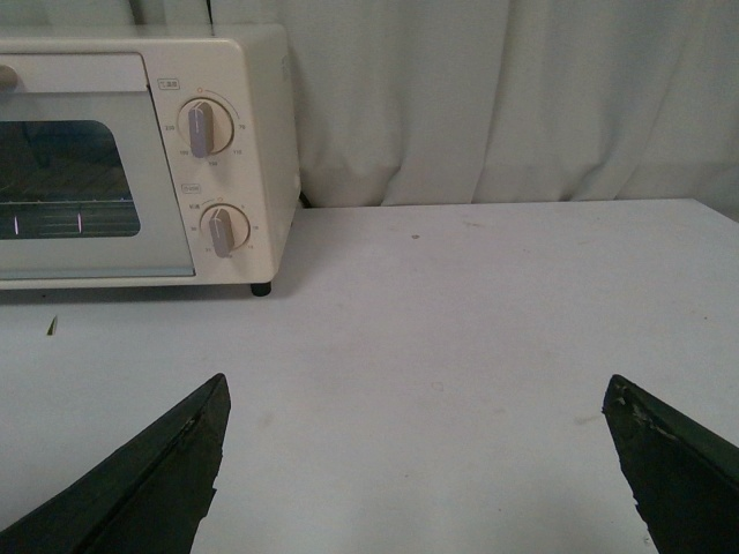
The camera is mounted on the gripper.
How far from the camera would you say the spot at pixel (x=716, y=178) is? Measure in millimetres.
560 millimetres
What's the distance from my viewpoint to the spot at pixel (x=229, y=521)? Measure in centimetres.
23.1 centimetres
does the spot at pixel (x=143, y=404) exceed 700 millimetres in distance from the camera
no
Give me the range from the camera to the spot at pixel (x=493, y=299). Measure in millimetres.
401 millimetres
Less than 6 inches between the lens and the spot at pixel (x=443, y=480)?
no
